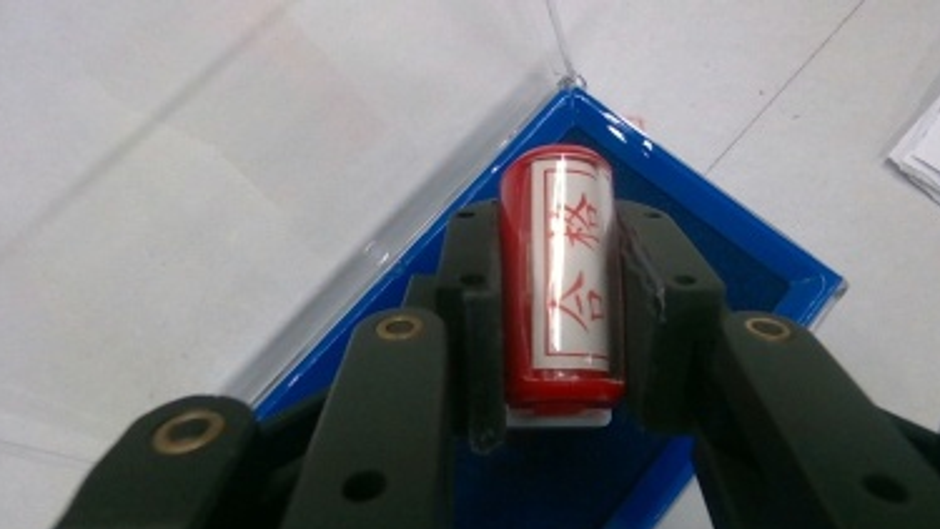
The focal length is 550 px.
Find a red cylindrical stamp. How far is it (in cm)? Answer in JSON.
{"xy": [557, 206], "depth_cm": 10.3}
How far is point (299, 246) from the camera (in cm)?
14.9
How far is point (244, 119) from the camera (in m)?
0.160
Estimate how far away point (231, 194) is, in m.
0.154
